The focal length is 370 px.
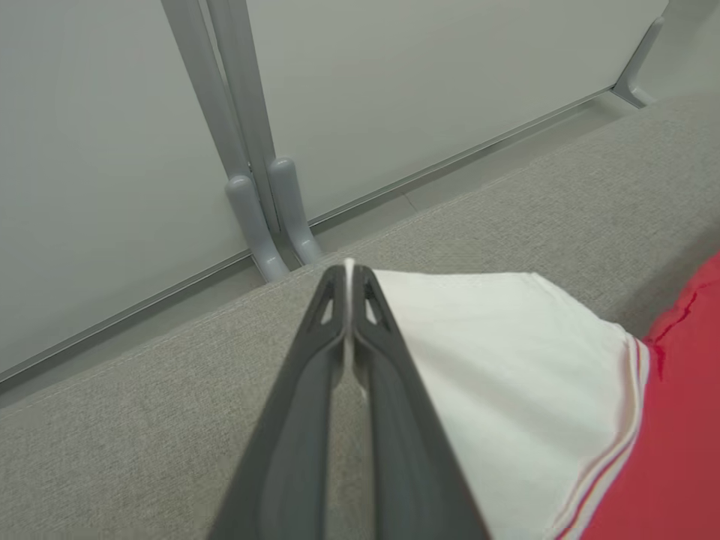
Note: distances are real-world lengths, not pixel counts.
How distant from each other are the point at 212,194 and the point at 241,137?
3.56 inches

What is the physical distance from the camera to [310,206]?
60.7 centimetres

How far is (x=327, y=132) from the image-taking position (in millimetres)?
508

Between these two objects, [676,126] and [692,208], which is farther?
[676,126]

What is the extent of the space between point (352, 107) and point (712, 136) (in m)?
0.407

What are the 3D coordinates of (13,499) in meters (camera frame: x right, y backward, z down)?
(-0.196, -0.189, 0.131)

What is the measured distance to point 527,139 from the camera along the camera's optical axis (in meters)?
0.784

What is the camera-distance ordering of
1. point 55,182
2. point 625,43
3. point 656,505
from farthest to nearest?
point 625,43 > point 55,182 > point 656,505

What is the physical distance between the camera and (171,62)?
0.336 m

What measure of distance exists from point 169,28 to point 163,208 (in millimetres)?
218

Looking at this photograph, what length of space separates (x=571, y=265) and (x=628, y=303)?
0.044 m

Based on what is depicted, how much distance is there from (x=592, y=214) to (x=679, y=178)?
4.35 inches

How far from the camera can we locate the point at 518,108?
27.53 inches

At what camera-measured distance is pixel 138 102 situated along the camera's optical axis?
1.138 ft

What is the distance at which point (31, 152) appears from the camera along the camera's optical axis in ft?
1.073

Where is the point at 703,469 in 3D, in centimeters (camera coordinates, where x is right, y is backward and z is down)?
(18.9, -20.5, 11.0)

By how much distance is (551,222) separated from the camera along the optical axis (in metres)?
0.312

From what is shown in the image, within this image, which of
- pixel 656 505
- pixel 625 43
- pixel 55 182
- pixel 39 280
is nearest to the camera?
pixel 656 505

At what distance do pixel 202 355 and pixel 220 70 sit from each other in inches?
11.79

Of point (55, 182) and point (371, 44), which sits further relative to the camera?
point (371, 44)

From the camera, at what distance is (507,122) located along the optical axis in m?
0.717

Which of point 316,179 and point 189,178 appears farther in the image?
point 316,179

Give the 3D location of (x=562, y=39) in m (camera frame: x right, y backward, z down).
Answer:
(0.339, -0.609, -0.387)
